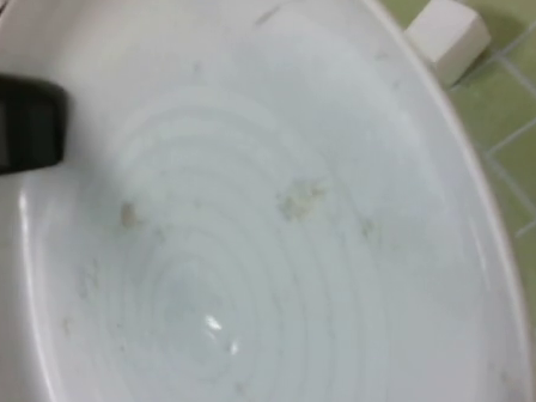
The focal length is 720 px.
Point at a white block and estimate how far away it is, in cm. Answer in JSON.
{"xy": [449, 35], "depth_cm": 39.4}
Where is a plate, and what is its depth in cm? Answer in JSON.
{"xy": [239, 317], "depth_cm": 18.3}
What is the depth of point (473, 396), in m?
0.143
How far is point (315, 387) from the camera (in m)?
0.170
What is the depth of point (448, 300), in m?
0.145
